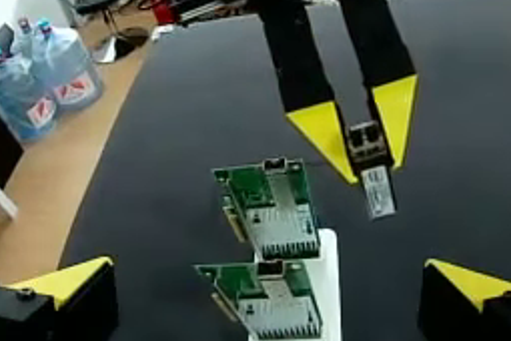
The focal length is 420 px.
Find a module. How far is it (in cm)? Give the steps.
Position in the image: (267, 201)
Endpoints: (229, 220), (312, 204)
Size in pixels = sqrt((312 - 229)**2 + (220 - 204)**2) = 85 px
True size ~ 6.7 cm
Distance from the camera = focal length * true size / size in pixels = 420 * 6.7 / 85 = 33.1 cm
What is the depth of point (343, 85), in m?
0.568
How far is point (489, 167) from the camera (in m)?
0.411
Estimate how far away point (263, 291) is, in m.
0.247
